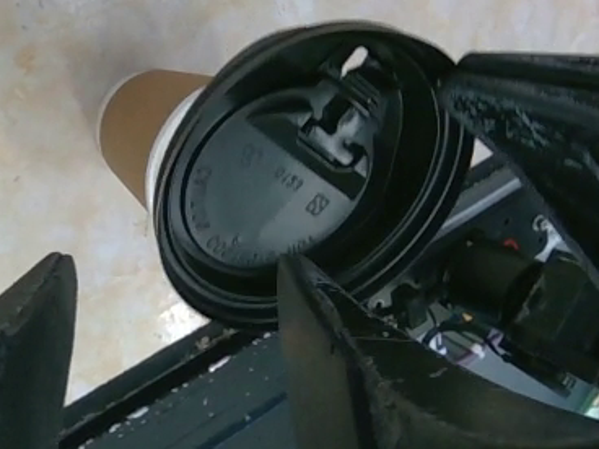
Distance of the surface at 155,410 from the lens in centimetres? Round it.
47

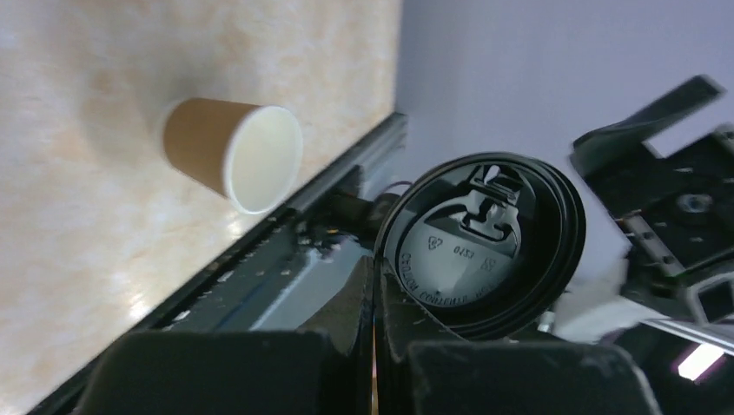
Distance of the surface at 211,55 from the lens in centimetres? Round it.
33

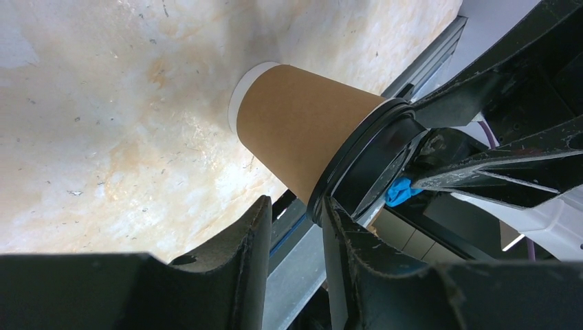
Distance of the surface at 291,293 from the lens in centimetres? Round it.
61

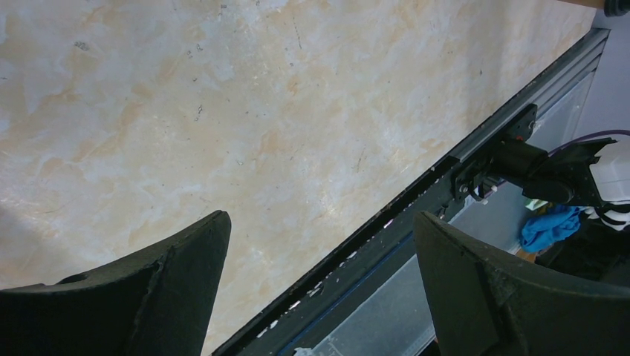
Distance of the surface at 148,65 from the lens in centimetres? Round it.
18

